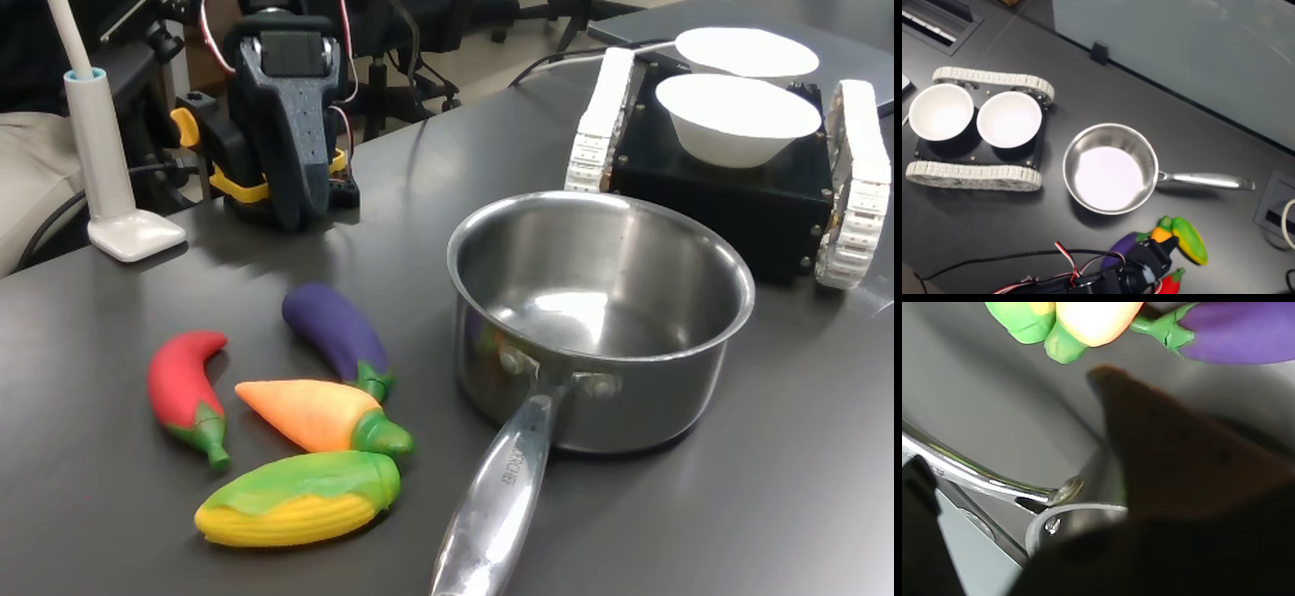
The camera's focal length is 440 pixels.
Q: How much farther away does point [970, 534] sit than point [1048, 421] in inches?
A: 7.0 inches.
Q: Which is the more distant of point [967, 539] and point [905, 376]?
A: Point [967, 539].
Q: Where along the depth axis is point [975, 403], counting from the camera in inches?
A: 16.2 inches.
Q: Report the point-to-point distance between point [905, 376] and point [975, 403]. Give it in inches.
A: 4.4 inches.
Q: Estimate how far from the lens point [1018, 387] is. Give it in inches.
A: 14.4 inches.
